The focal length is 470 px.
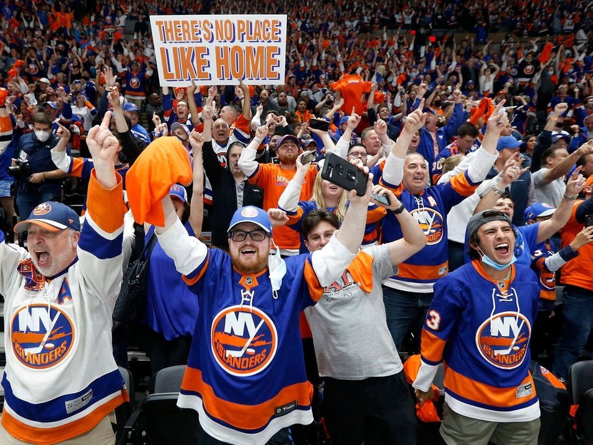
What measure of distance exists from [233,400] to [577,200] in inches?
151

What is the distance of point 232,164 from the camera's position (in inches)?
192

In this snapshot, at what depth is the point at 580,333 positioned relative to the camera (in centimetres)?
412

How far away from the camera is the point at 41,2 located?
14994 mm

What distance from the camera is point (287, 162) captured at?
4.93 m

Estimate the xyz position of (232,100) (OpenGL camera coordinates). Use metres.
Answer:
(-1.59, 2.99, -11.56)

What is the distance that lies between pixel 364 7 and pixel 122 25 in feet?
33.4

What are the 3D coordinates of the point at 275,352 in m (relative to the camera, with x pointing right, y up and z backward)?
(-0.10, -0.60, -2.20)

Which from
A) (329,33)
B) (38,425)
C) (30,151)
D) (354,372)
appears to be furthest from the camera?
(329,33)

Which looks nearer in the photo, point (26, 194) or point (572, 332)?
point (572, 332)

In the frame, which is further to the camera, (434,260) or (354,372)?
(434,260)

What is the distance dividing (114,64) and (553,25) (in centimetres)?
1618

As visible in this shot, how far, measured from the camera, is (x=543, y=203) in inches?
196

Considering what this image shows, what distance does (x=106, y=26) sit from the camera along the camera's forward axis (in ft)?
50.5

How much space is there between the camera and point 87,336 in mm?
2295

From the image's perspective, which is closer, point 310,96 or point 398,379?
point 398,379

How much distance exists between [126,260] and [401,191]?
214 cm

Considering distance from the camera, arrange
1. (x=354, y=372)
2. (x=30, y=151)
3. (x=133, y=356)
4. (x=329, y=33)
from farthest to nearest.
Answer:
(x=329, y=33) → (x=30, y=151) → (x=133, y=356) → (x=354, y=372)

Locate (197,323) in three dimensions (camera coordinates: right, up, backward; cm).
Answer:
(-50, -51, -236)

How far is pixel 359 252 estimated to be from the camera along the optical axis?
111 inches

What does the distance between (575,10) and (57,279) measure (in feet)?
73.3

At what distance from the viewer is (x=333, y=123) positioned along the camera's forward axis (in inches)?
353

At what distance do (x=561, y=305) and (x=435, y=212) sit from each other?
1.80m
